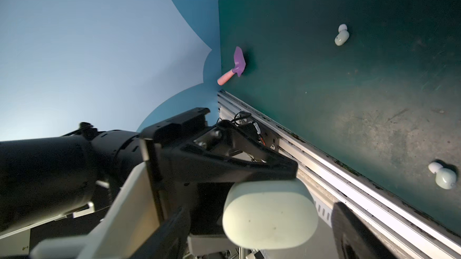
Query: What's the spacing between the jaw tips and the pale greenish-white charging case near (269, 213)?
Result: ~11 millimetres.
